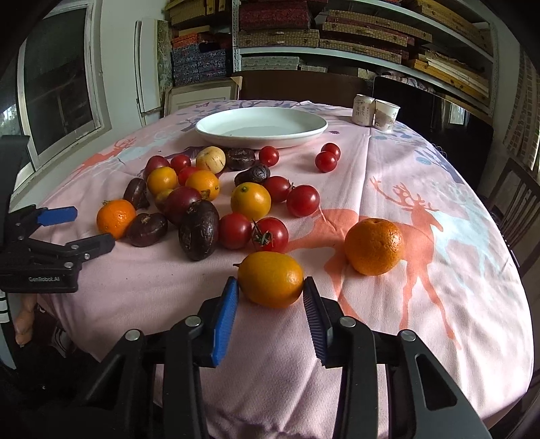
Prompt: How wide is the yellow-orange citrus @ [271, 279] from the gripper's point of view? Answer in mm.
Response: 38 millimetres wide.

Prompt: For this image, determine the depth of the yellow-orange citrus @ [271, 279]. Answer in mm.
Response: 111 millimetres from the camera.

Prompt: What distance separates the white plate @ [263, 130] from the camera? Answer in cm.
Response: Roughly 39.5 centimetres from the viewpoint.

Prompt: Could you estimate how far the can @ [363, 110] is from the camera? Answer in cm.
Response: The camera is 46.7 centimetres from the can @ [363, 110].

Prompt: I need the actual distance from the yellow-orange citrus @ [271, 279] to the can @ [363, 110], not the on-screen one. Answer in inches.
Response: About 22.3 inches, straight-line.

